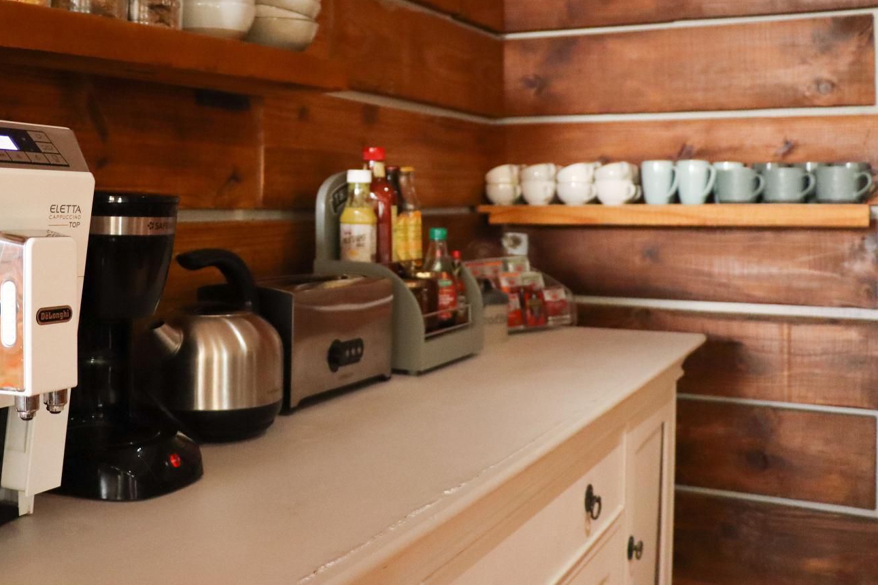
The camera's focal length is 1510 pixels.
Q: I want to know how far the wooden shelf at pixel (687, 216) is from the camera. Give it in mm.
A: 3328 millimeters or so.
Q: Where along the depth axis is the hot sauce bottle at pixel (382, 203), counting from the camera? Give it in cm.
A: It's 272.8 centimeters away.
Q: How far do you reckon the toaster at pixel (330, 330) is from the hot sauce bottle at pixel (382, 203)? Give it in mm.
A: Roughly 415 millimeters.
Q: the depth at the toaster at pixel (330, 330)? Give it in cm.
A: I'd say 237.3 centimeters.
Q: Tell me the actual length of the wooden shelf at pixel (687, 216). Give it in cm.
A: It measures roughly 86.3 centimeters.
